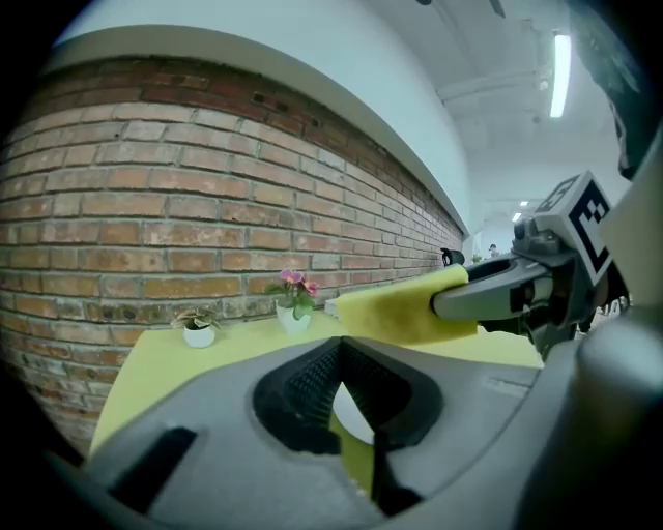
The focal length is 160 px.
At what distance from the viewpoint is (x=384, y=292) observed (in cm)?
15.4

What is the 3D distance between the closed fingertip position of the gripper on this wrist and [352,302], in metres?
0.07

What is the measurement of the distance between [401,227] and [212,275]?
32.67 inches

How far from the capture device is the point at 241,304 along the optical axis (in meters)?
0.35

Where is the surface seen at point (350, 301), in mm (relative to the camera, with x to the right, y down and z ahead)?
(19, 45, 175)

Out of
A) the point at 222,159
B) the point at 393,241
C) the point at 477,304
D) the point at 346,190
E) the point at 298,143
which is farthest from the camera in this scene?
the point at 393,241

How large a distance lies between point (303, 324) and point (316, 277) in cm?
17.0

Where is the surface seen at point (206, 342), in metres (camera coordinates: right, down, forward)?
(-0.238, 0.148, 0.225)

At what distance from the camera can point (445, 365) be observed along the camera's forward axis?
0.172ft

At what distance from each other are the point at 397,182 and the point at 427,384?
0.88 m

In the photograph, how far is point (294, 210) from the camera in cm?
41.5

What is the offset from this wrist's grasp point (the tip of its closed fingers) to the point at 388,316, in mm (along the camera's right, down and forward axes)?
(49, 2, 44)

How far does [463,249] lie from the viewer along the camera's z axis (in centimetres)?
225.6

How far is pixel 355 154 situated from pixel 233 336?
0.70 meters

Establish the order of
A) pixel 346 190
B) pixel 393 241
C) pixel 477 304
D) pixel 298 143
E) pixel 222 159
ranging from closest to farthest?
pixel 477 304 < pixel 222 159 < pixel 298 143 < pixel 346 190 < pixel 393 241

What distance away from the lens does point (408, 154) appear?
593mm

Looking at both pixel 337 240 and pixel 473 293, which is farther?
pixel 337 240

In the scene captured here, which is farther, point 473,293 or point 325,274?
point 325,274

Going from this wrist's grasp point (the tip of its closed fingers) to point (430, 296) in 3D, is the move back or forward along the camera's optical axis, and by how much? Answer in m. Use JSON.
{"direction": "forward", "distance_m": 0.020}

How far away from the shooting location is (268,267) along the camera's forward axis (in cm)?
38.7

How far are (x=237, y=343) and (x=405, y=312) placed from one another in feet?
1.03

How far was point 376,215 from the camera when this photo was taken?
25.31 inches

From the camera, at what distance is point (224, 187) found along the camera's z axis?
294mm

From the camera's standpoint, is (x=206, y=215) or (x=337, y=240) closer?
(x=206, y=215)

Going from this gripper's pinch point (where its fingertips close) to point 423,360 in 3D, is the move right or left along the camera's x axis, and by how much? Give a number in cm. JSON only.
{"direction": "right", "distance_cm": 3.4}

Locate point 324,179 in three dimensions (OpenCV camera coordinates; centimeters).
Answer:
(-3.1, -26.7, 46.4)

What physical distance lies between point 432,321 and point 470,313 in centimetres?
3.9
